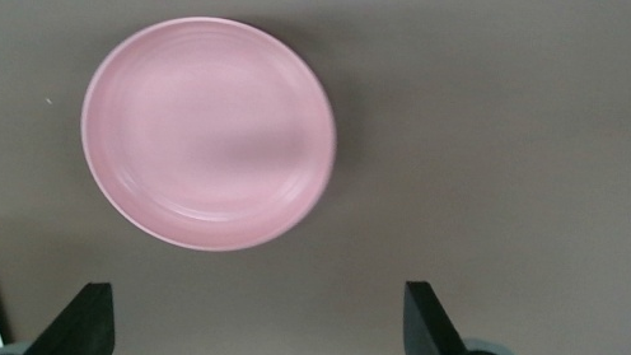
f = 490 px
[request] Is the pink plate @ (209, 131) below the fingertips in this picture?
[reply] No
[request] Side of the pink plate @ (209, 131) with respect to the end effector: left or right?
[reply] Left
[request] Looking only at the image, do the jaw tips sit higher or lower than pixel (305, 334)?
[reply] Higher
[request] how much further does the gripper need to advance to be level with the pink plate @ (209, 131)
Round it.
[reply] 0.25 meters
